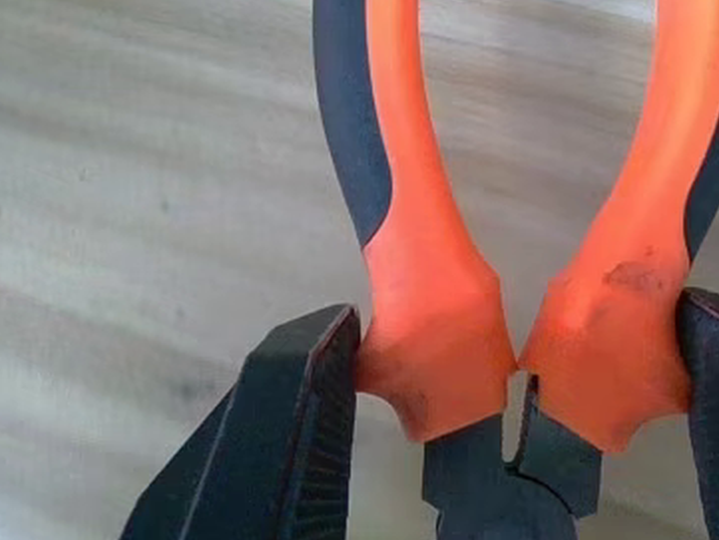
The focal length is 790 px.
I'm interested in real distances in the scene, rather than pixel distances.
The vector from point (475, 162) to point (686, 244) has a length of 2 inches.
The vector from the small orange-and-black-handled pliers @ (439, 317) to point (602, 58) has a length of 3 inches.
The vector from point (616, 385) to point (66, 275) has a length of 4 inches.
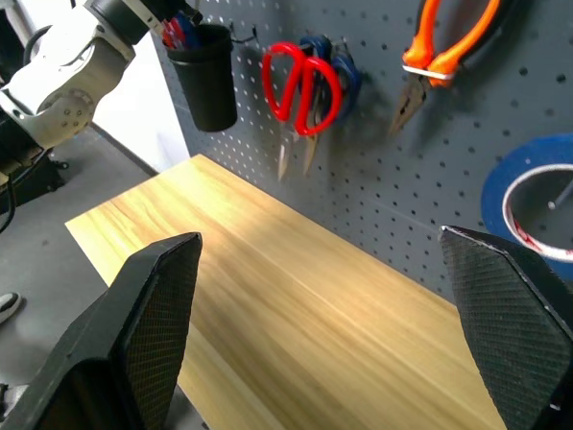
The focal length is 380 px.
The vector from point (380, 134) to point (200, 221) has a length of 14 inches.
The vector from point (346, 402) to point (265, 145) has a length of 16 inches.
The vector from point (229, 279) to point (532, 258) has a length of 19 inches.
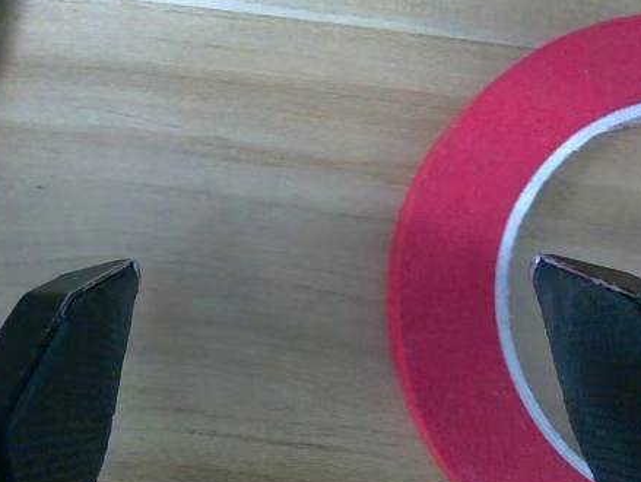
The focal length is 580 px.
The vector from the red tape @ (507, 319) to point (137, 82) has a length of 3 inches.
